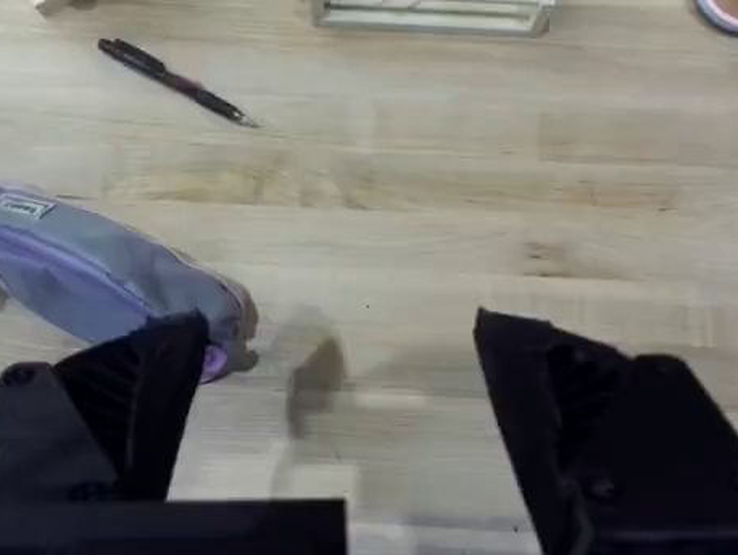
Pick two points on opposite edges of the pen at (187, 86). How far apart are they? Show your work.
Actual size ≈ 14.4 cm
Endpoints: (100, 40), (257, 123)
Size in the image = √((257 − 100)² + (123 − 40)²) = 178 px
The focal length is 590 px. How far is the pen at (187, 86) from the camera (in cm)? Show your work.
Distance = focal length × actual size ÷ size in the image = 590 × 14.4 ÷ 178 = 47.7 cm
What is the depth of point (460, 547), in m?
0.403
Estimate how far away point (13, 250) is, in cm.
35.0
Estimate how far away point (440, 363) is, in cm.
42.6
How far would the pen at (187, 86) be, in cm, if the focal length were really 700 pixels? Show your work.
Distance = focal length × actual size ÷ size in the image = 700 × 14.4 ÷ 178 = 56.6 cm
